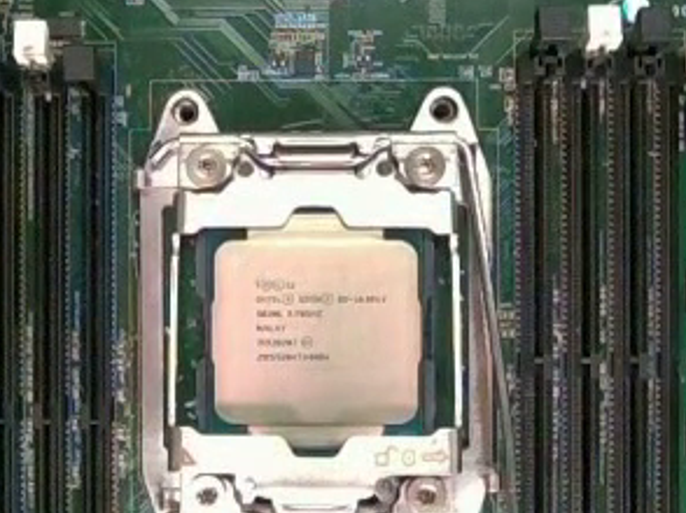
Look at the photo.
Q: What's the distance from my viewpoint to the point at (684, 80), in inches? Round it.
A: 8 inches.
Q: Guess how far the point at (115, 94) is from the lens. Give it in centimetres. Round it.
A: 20 centimetres.
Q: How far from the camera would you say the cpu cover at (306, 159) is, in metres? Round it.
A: 0.19 metres.
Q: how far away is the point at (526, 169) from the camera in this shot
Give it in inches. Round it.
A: 8 inches.
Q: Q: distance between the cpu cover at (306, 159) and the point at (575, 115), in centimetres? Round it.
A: 6 centimetres.
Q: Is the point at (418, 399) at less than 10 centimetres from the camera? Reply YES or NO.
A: NO.
